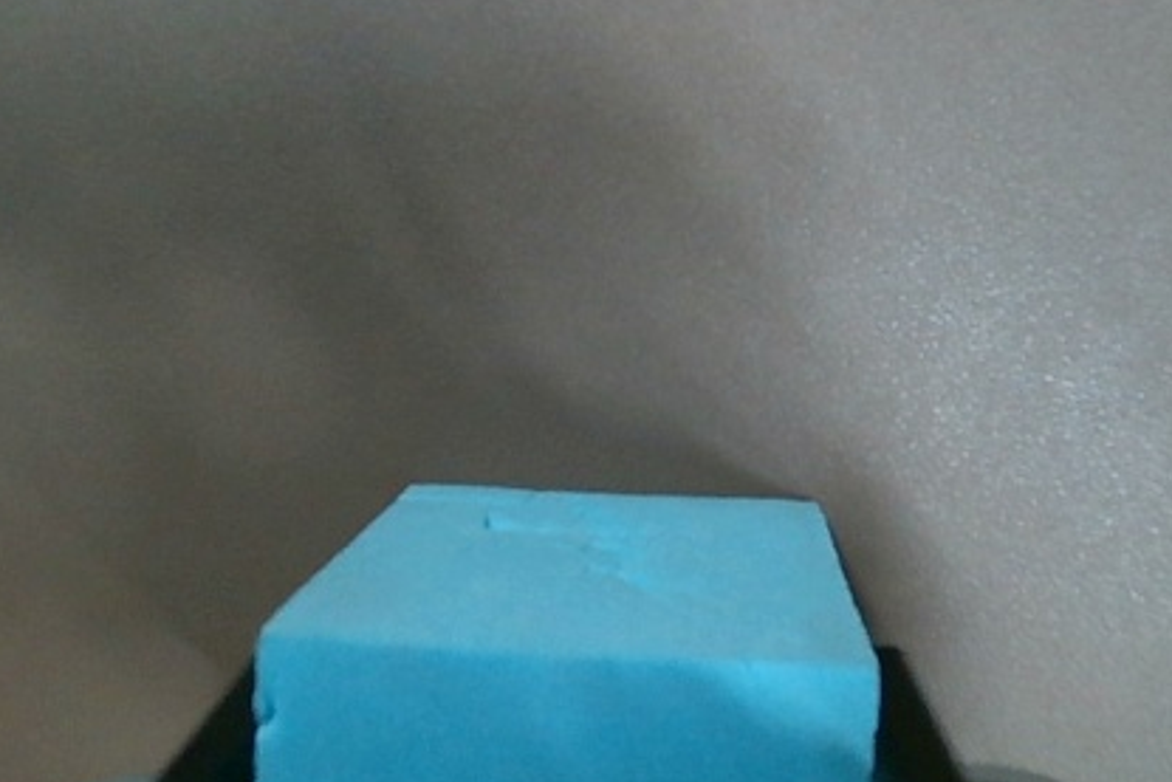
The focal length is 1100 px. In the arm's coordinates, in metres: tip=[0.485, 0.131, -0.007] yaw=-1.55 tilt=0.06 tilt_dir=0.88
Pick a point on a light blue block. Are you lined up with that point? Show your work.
Light blue block: pixel (569, 721)
Going straight down, the gripper lands at: (581, 678)
Gap right in the image ~ 0.005 m
Gap up in the image ~ 0.023 m (as if seen from straight overhead; perspective puts the point's pixel below the landing spot)
Image right, in the arm's axes = (cos(yaw), sin(yaw)) = (cos(-1.55), sin(-1.55)) = (0.021, -1.000)
Image up, in the arm's axes = (-sin(yaw), cos(yaw)) = (1.000, 0.021)
Move = gap right * image right + gap up * image up = 0.005 * (0.021, -1.000) + 0.023 * (1.000, 0.021) = (0.023, -0.005) m
Goal = tip + move = (0.485, 0.131) + (0.023, -0.005) = (0.508, 0.126) m
Length of the move = sqrt(0.023**2 + (-0.005)**2) = 0.024 m
Lined up (within 0.02 m)? 0.024 >= 0.02, so no
